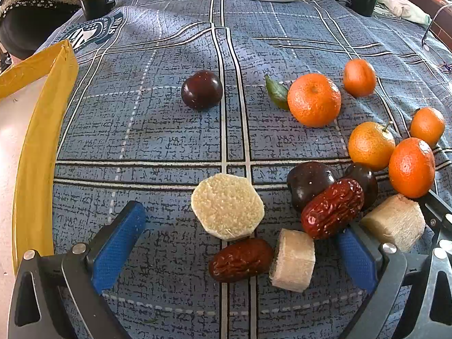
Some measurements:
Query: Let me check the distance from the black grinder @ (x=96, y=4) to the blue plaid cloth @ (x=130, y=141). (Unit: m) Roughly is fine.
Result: approx. 0.34 metres
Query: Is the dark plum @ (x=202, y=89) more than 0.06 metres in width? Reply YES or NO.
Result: NO
